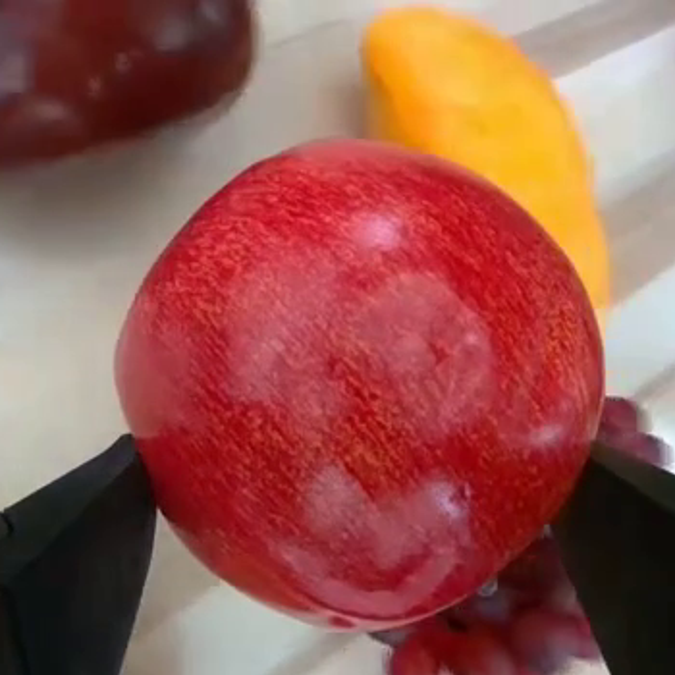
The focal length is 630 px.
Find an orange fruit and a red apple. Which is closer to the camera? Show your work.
Orange fruit: at (492, 118), depth ≈ 16.3 cm
Red apple: at (363, 378), depth ≈ 8.1 cm
Comparison: 8.1 < 16.3
Closer: red apple
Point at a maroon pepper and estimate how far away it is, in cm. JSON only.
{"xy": [22, 72], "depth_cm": 10.3}
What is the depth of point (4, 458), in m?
0.155
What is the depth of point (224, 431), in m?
0.083
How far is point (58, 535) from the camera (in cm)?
6.9
